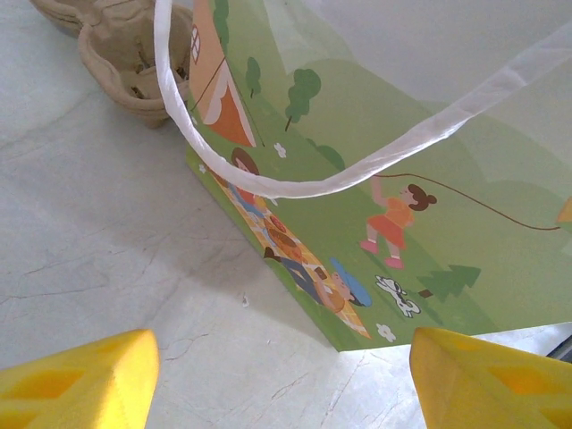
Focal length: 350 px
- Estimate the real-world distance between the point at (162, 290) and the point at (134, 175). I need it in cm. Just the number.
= 10.2
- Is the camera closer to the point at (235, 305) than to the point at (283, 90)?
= No
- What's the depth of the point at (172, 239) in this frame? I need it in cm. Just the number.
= 28.3
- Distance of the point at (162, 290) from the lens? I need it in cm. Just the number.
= 26.5
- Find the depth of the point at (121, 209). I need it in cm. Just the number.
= 28.2
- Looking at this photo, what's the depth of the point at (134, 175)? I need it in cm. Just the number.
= 29.6
